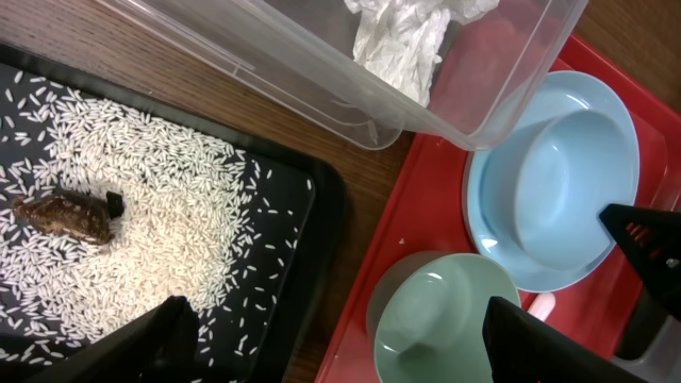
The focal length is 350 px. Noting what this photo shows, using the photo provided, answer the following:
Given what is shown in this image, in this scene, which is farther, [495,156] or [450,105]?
[495,156]

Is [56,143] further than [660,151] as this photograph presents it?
No

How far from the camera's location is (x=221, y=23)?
205 millimetres

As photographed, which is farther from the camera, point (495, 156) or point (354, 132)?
point (495, 156)

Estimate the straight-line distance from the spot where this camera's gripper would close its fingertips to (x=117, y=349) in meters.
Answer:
0.052

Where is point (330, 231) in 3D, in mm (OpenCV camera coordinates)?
(-7, 25, 225)

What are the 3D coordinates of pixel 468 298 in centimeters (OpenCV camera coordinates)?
(10.8, 8.9, 29.0)

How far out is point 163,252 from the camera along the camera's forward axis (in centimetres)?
21.5

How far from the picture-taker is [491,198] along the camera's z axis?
27.7 cm

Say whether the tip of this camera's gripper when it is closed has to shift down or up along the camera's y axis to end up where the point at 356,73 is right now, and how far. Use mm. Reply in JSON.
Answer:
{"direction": "up", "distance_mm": 81}

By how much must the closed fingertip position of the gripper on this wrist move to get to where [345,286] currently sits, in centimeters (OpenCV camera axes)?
(0.4, 3.8, 16.8)

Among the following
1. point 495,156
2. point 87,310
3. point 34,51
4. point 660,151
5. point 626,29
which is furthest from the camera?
point 660,151

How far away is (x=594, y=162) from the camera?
0.310 metres

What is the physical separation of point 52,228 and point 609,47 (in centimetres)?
44.5

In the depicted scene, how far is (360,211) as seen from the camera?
0.259m

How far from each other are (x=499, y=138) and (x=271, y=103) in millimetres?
143

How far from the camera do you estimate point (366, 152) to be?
10.01 inches

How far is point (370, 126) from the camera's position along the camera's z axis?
244 mm

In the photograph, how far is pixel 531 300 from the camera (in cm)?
31.8

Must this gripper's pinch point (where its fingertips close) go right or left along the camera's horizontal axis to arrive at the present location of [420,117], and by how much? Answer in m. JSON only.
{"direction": "right", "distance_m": 0.036}

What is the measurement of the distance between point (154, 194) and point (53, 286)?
0.079 metres

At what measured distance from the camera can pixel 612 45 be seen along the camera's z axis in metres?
0.309

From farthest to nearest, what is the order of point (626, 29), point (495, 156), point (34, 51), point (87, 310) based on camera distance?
point (626, 29), point (495, 156), point (87, 310), point (34, 51)

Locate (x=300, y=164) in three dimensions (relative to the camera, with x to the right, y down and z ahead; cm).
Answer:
(-2.7, -1.9, 23.3)

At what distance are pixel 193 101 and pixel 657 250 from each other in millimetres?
325

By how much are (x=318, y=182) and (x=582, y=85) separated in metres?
0.234

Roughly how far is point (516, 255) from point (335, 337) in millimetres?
172
